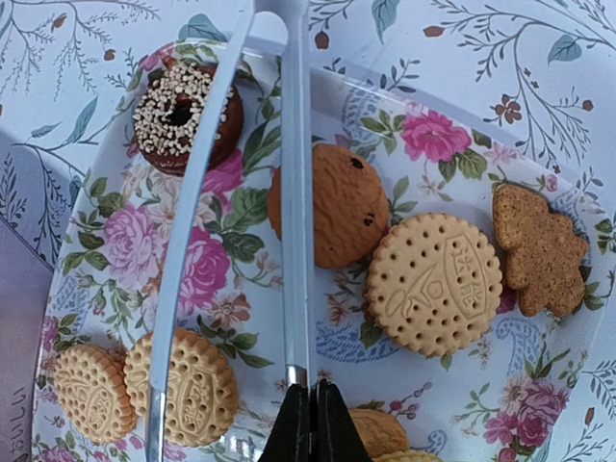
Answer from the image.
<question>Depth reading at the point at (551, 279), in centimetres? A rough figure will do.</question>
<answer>10 cm</answer>
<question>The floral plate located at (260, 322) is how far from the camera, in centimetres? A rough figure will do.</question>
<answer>12 cm</answer>
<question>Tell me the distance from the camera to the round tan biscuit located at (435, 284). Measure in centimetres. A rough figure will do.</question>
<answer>10 cm</answer>
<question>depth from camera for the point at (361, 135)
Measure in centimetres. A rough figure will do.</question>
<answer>12 cm</answer>
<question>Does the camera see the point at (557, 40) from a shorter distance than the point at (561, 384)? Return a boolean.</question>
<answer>False</answer>
